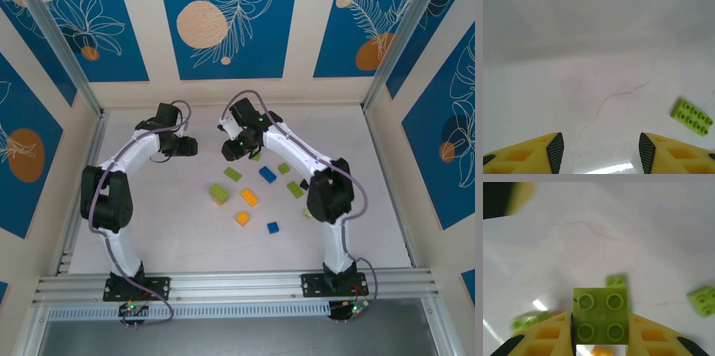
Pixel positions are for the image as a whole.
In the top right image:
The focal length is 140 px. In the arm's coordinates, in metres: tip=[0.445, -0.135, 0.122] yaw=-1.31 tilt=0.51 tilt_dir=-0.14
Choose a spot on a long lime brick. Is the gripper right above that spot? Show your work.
Long lime brick: at (692, 117)
Spot straight below the gripper: (585, 114)
Gap right in the picture ~ 0.160 m
Gap up in the picture ~ -0.012 m
Picture right, in the arm's axes = (cos(yaw), sin(yaw)) = (cos(-1.31), sin(-1.31)) = (0.258, -0.966)
Picture up, in the arm's axes = (-sin(yaw), cos(yaw)) = (0.966, 0.258)
Move = gap right * picture right + gap up * picture up = 0.160 * (0.258, -0.966) + (-0.012) * (0.966, 0.258) = (0.030, -0.158) m
Goal = tip + move = (0.445, -0.135) + (0.030, -0.158) = (0.475, -0.293) m
Length of the move = sqrt(0.030**2 + (-0.158)**2) = 0.161 m
Lined up (within 0.02 m)? 0.161 >= 0.02, so no
